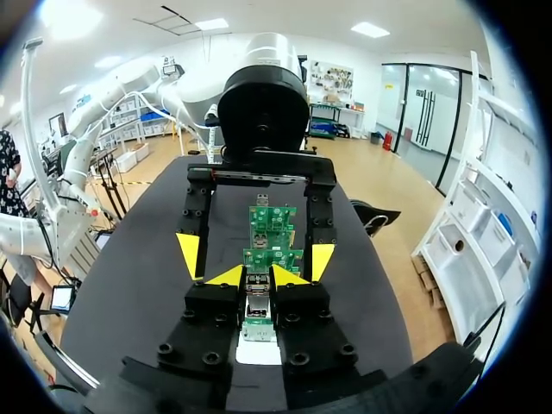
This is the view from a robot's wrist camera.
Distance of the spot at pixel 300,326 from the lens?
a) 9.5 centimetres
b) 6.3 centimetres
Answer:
b)
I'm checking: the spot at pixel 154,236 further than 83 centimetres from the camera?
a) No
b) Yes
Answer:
a)
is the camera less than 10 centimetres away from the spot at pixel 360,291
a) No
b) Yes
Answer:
a)
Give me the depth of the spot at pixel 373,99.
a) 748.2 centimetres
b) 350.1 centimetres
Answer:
b)
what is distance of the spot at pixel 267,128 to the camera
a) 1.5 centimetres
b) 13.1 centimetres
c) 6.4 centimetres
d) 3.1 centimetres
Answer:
b)
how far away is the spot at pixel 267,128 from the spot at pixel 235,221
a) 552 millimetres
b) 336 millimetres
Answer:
b)
